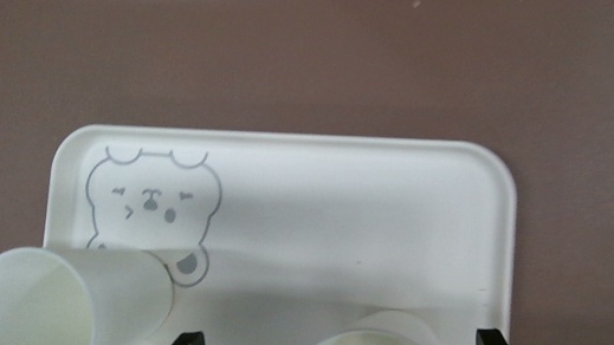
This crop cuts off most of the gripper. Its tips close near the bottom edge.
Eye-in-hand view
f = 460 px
**How far should the end effector advance along its axis to be level with the tray seen at column 288, row 236, in cm?**
Close to 13 cm.

**Gripper needs to go left or right to reach the white cup seen at column 69, row 310?**
Left for the white cup seen at column 69, row 310.

**What's the left-right separation from the fingertips to the tray seen at column 288, row 236, in cm?**
4 cm left, approximately.

**Along the approach axis only, how far from the fingertips to the white cup seen at column 69, row 310, in cm?**
I'd say 11 cm.

